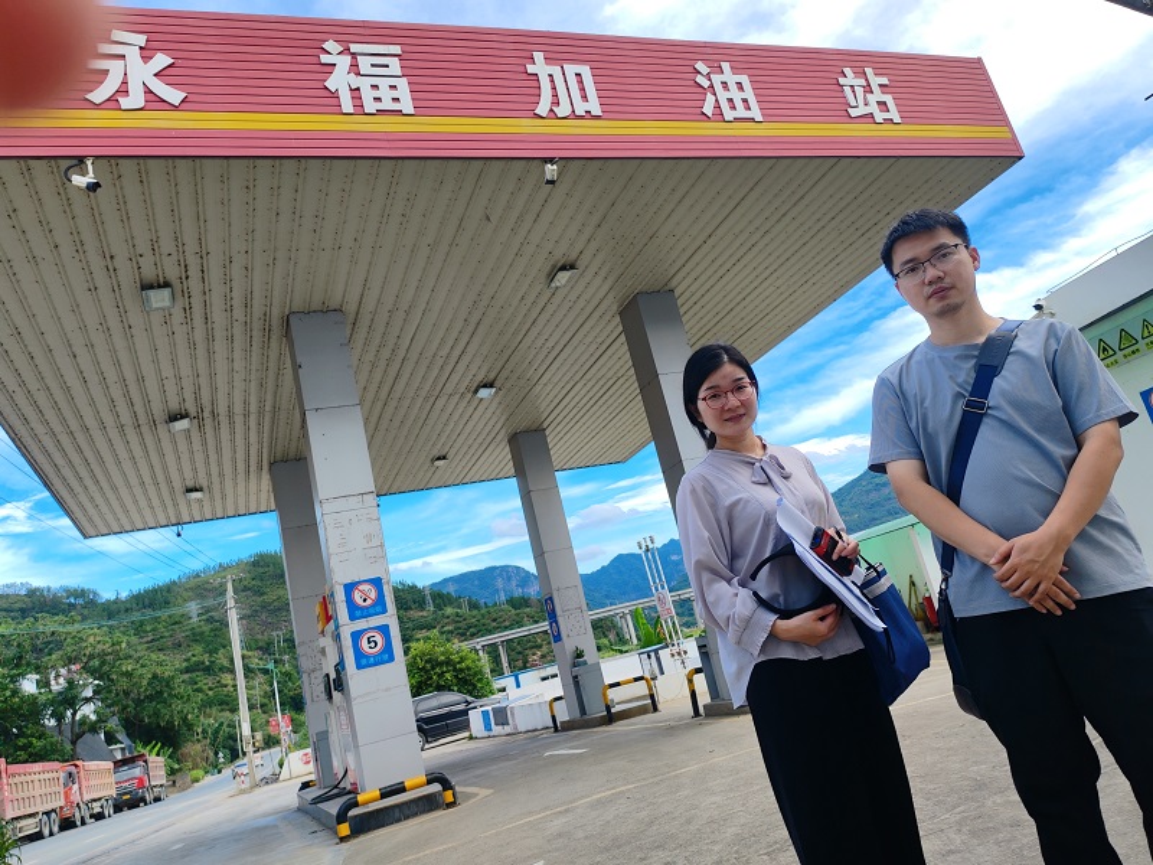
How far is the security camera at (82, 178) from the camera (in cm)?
732.8
